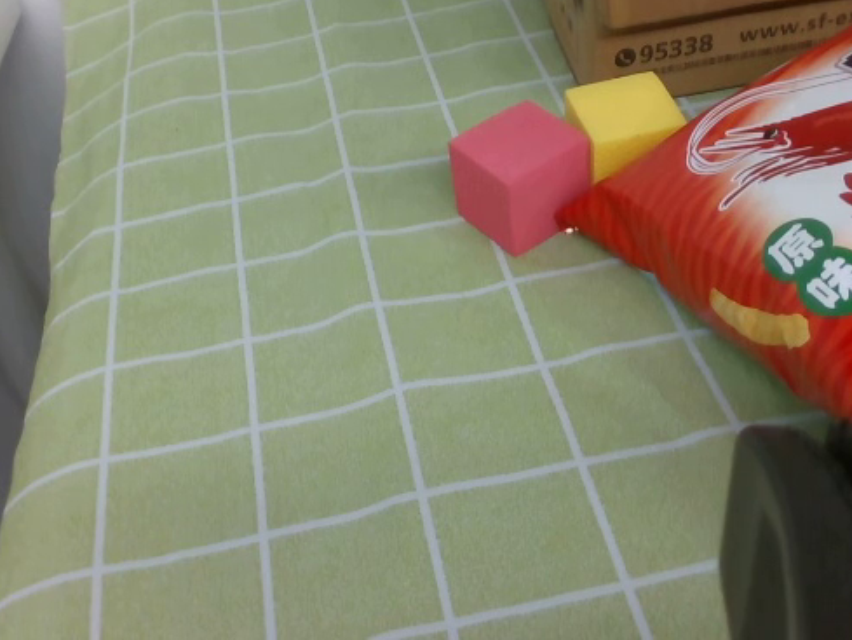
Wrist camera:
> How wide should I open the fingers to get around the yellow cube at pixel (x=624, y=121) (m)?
~0.036 m.
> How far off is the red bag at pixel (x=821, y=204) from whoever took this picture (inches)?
~11.9 in.
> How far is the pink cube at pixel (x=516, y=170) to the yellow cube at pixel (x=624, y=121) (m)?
~0.047 m.
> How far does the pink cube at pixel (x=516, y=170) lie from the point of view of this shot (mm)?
~375 mm.
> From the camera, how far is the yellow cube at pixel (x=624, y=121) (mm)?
~388 mm.
